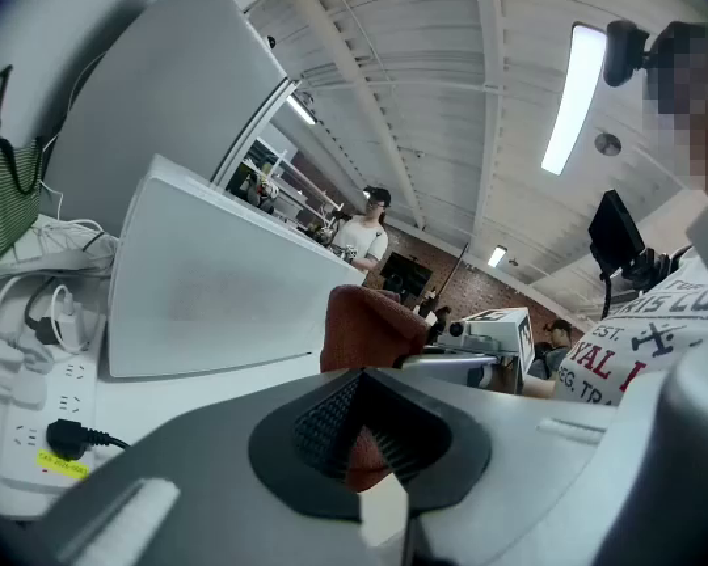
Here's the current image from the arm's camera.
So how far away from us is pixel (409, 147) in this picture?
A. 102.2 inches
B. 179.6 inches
A
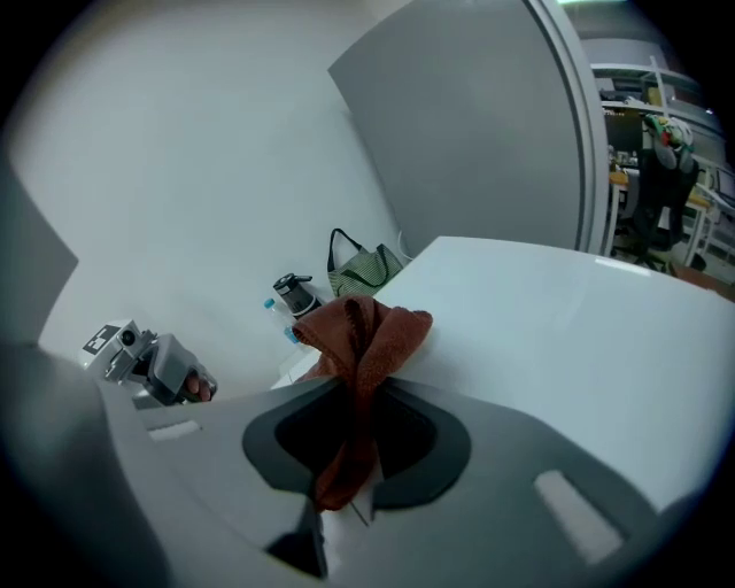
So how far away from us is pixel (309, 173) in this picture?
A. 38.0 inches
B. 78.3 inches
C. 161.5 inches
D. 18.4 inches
D
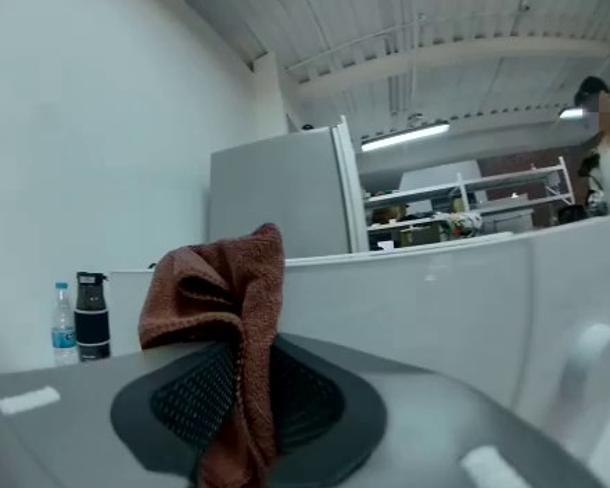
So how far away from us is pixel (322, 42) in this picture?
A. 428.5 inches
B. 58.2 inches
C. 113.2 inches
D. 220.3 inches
B
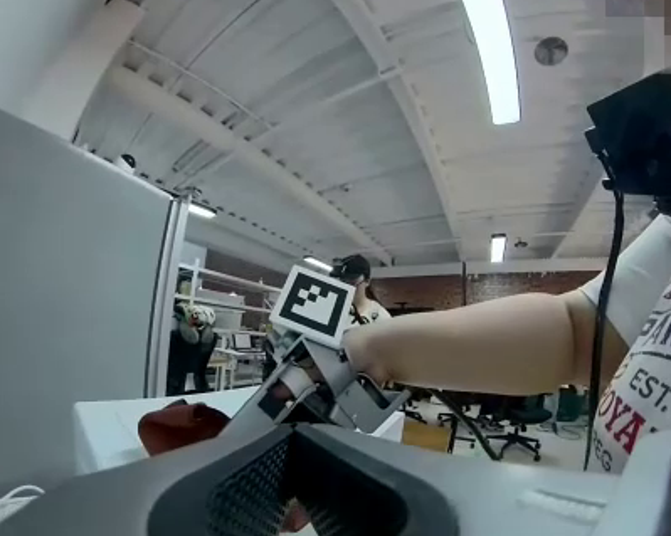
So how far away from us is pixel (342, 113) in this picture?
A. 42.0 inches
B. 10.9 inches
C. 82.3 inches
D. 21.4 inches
C
